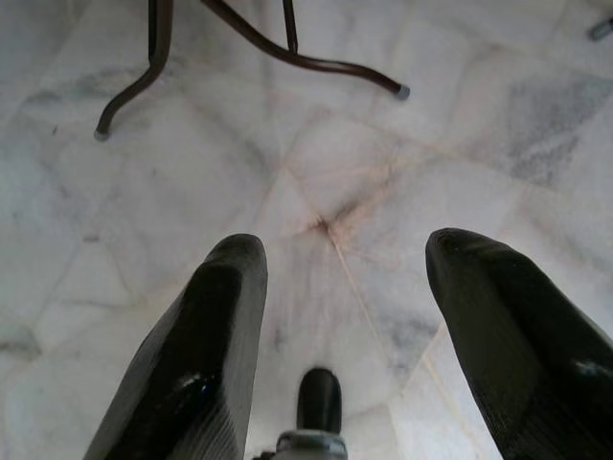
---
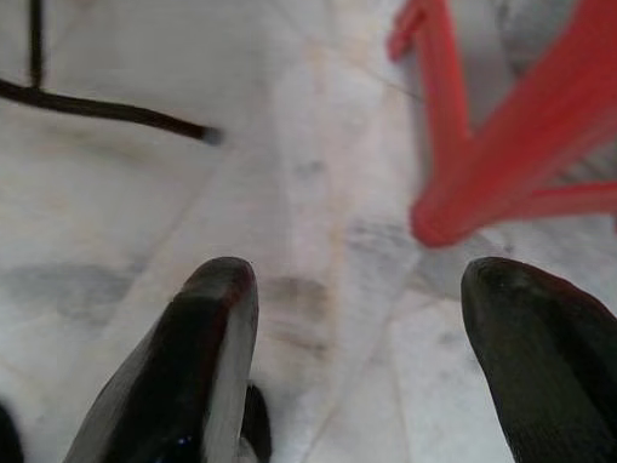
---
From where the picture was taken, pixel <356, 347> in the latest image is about 66.6 cm away.
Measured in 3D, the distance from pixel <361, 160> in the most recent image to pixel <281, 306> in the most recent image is 24.1 cm.
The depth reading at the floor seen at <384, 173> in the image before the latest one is 72.6 cm.
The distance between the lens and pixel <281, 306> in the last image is 67.4 cm.
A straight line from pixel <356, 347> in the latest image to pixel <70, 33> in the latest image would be 69.9 cm long.
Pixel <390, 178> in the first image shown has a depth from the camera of 72.2 cm.
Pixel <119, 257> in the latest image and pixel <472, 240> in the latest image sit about 50.0 cm from each other.
